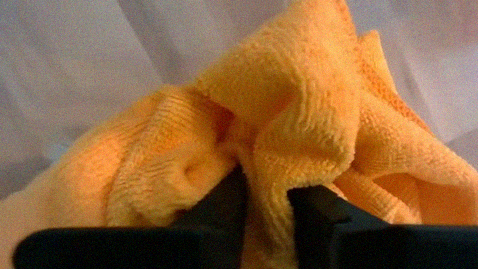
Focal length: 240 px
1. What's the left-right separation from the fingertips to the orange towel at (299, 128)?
0.7 cm right.
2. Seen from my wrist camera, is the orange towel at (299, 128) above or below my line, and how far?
3.2 cm up.
